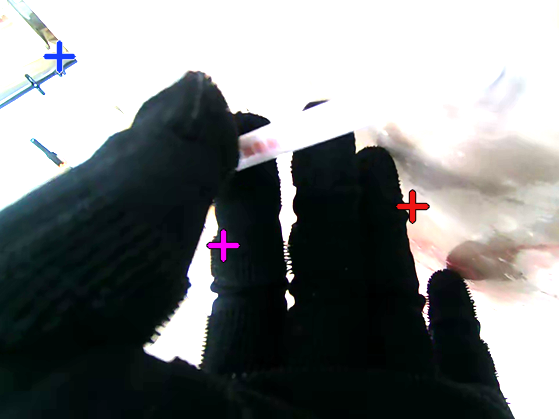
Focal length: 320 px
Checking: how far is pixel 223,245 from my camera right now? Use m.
0.120 metres.

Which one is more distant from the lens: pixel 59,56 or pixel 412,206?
Pixel 59,56.

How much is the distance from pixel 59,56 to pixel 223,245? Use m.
1.782 metres.

